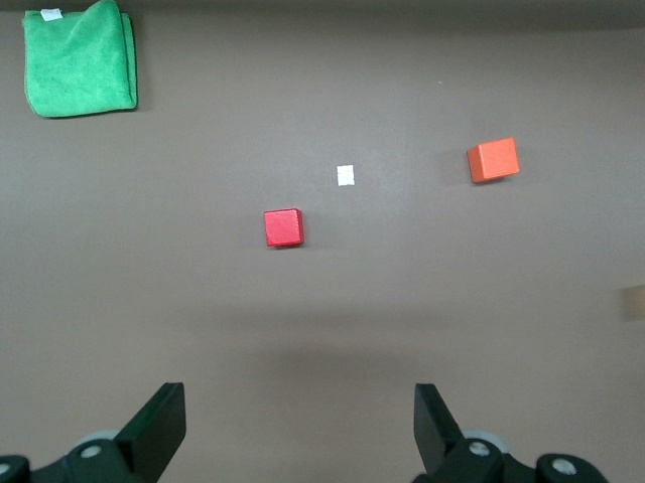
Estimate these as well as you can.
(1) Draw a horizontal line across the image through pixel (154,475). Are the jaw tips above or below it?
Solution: Above
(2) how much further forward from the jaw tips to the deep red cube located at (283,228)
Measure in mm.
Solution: 393 mm
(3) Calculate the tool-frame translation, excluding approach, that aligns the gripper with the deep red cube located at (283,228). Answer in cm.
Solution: Left 4.9 cm; up 5.2 cm
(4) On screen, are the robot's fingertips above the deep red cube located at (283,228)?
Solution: No
